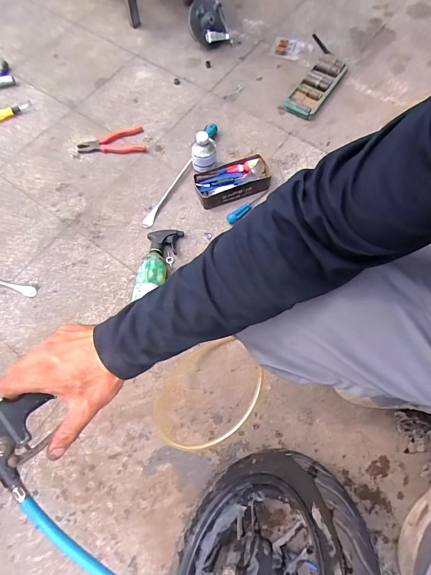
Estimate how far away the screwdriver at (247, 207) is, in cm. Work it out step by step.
Opposite edges: (227, 221), (268, 190)
True span across the line of sight: about 13.4 cm
Apparent span = sqrt((268 - 227)^2 + (221 - 190)^2) = 51 px
Focal length: about 320 px
Distance = focal length * true span / apparent span = 320 * 13.4 / 51 = 84.1 cm
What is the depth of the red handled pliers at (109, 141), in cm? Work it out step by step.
Opposite edges: (77, 151), (144, 145)
True span across the line of sight: about 19.3 cm
Apparent span = sqrt((144 - 77)^2 + (151 - 145)^2) = 67 px
Distance = focal length * true span / apparent span = 320 * 19.3 / 67 = 92.2 cm
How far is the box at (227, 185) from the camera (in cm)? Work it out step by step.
Opposite edges: (196, 193), (268, 169)
True span across the line of sight: about 19.9 cm
Apparent span = sqrt((268 - 196)^2 + (193 - 169)^2) = 76 px
Distance = focal length * true span / apparent span = 320 * 19.9 / 76 = 83.8 cm
